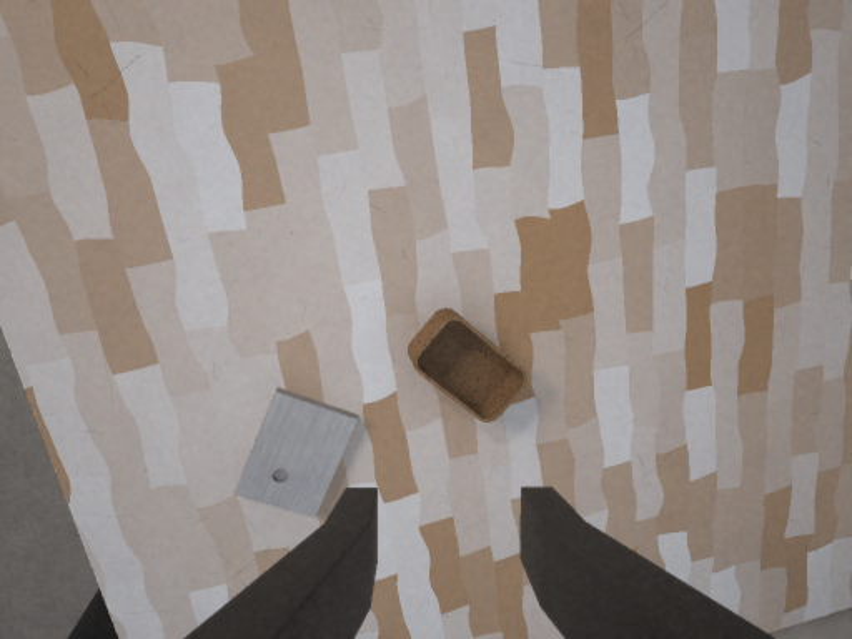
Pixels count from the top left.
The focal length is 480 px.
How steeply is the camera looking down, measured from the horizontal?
74 deg
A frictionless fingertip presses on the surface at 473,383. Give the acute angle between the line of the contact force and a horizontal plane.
90 deg
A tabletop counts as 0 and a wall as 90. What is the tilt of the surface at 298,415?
0 deg
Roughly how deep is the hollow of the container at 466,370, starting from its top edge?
0.03 m
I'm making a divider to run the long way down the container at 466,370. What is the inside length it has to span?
0.08 m
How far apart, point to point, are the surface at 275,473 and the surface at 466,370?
0.17 m
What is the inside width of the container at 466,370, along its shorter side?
0.05 m
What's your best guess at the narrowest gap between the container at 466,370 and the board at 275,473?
0.06 m
